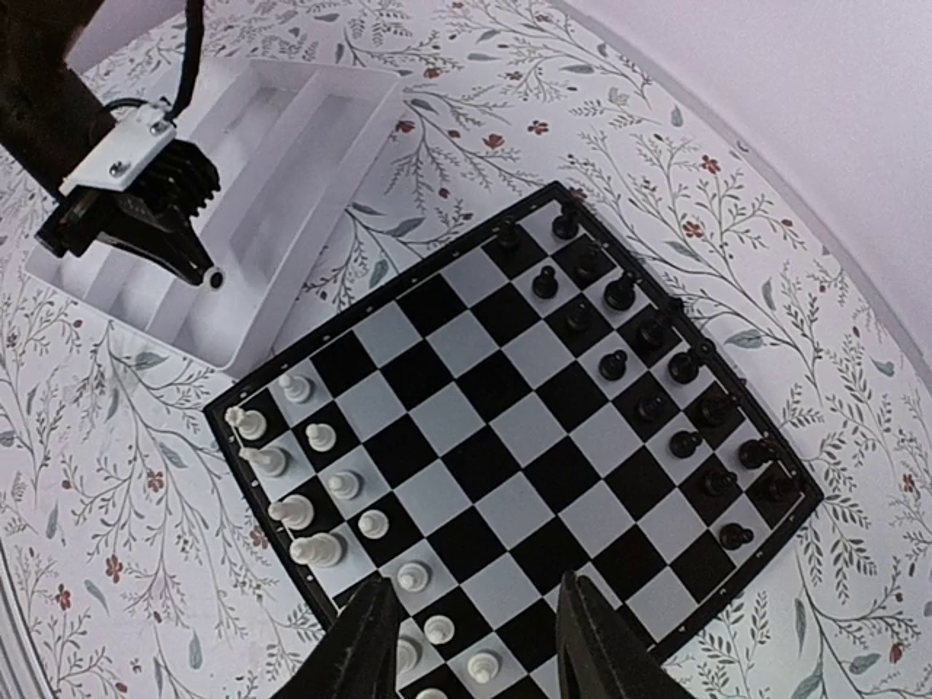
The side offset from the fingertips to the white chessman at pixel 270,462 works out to four inches left.
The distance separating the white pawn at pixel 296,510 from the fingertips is seven inches.
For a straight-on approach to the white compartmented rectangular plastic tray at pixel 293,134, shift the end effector six inches left and three inches up.
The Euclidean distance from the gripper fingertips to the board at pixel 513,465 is seven inches.
